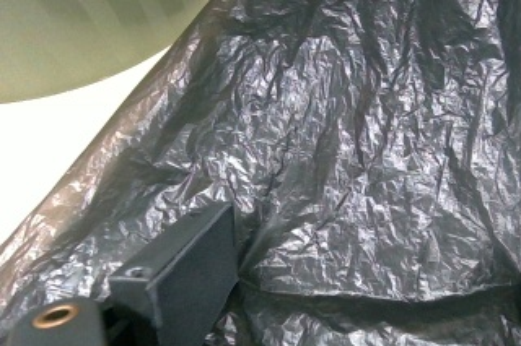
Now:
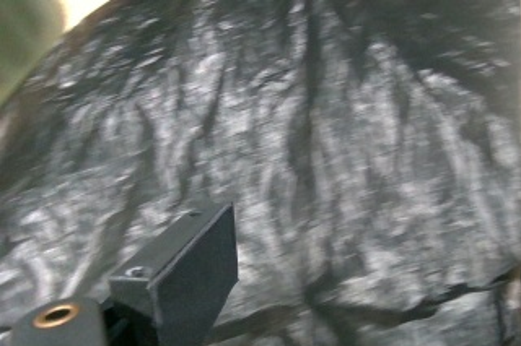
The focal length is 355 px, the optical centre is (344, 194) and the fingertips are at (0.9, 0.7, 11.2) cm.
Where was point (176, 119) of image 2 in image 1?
[363, 65]
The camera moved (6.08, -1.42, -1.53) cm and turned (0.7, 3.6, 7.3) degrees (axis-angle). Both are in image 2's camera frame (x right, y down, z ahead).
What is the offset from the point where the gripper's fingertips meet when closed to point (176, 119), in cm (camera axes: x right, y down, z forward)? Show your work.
Match in image 1: (363, 65)
Lens distortion: small
Corrected for the turn = (363, 65) rotated by (-0.7, -3.6, -7.3) degrees = (325, 70)
Parallax in x = 325 - 176 = 149 px
Pixels from centre = 325 - 344 = -19 px
Depth = (focal length * move right - pixels from centre * move ahead) / parallax = (355 * 6.08 - (-19) * (-1.53)) / 149 = (2158.4 - 29.07) / 149 = 2129.33 / 149 = 14.3 cm
Right of the camera = (x - centre x) * depth / focal length = (176 - 344) * 14.3 / 355 = -6.8 cm
Down from the camera = (y - centre y) * depth / focal length = (119 - 194) * 14.3 / 355 = -3.0 cm
From the fingertips = (right, down, depth) - fingertips = (-6.8, -3.0, 14.3) - (0.9, 0.7, 11.2) = (-7.7, -3.7, 3.1) cm
Is that point where the fingertips would close? no
